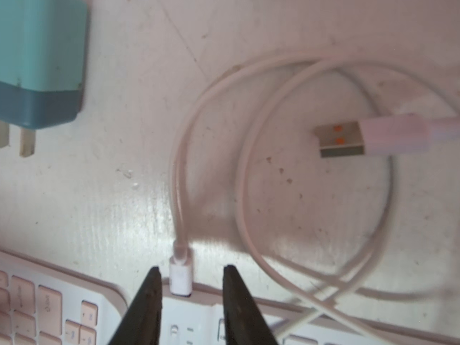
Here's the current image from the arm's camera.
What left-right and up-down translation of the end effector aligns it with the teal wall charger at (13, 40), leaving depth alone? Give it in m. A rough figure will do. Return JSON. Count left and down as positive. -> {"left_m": 0.06, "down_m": -0.08}
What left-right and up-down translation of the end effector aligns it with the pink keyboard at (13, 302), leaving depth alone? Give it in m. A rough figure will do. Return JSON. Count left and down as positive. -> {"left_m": 0.11, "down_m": 0.05}
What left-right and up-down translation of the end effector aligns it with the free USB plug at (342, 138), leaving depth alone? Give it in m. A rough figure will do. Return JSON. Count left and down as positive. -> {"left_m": -0.05, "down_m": -0.05}
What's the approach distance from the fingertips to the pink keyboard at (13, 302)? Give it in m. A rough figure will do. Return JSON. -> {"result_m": 0.02}
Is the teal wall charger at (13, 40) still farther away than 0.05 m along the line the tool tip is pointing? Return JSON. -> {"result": false}
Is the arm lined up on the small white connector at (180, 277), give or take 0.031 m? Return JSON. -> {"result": true}
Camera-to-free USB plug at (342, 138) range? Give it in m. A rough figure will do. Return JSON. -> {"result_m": 0.09}
